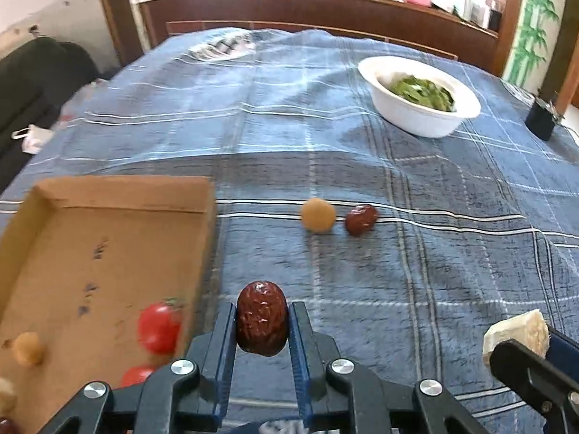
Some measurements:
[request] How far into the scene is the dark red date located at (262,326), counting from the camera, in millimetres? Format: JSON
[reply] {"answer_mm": 110}
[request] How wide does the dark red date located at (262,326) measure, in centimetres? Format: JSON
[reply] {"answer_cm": 2.0}
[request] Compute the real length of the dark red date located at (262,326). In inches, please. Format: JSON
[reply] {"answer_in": 1.2}
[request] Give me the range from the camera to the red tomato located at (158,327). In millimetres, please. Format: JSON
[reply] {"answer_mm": 158}
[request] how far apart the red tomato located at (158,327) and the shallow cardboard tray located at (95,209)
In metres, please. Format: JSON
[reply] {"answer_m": 0.157}
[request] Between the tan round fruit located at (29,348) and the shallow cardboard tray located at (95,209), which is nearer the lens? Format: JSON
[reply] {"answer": "tan round fruit"}
